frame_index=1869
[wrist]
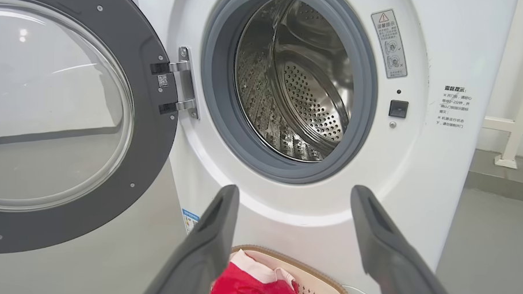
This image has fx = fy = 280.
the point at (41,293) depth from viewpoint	27.1 inches
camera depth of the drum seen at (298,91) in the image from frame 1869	34.4 inches
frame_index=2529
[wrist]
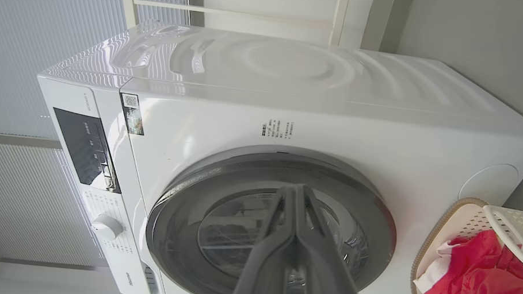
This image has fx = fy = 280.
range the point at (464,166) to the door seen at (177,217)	19.7 inches
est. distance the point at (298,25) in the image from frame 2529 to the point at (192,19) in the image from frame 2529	18.0 inches
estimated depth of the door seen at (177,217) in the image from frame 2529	19.9 inches
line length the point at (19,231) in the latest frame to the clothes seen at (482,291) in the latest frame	101.6 inches
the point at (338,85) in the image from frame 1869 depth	31.0 inches
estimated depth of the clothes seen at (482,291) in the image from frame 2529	14.6 inches
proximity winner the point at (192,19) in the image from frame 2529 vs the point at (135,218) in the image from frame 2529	the point at (135,218) in the image from frame 2529
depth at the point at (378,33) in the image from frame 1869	14.0 inches
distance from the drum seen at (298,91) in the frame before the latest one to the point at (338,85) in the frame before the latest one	5.2 inches
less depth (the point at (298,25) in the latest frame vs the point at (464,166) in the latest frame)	the point at (464,166) in the latest frame
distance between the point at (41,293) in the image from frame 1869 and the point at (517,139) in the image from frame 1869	61.8 inches
